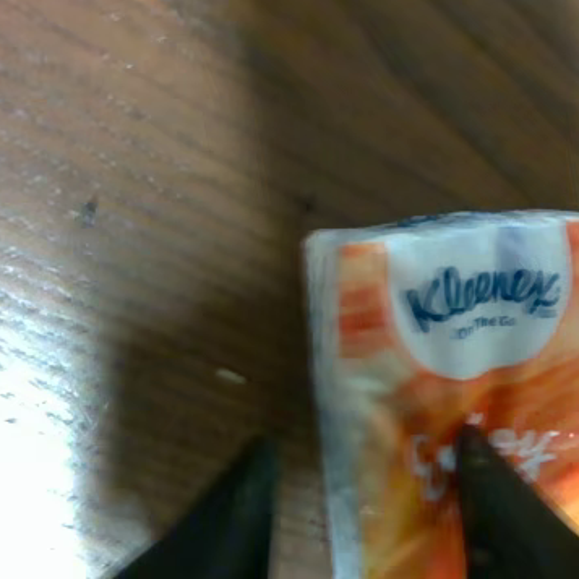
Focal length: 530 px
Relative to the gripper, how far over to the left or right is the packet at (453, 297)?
Looks like 1.6 centimeters to the right.

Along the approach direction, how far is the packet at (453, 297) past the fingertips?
Estimated 0.5 centimeters.

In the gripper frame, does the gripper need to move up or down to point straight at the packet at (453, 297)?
It's up in the gripper's frame.

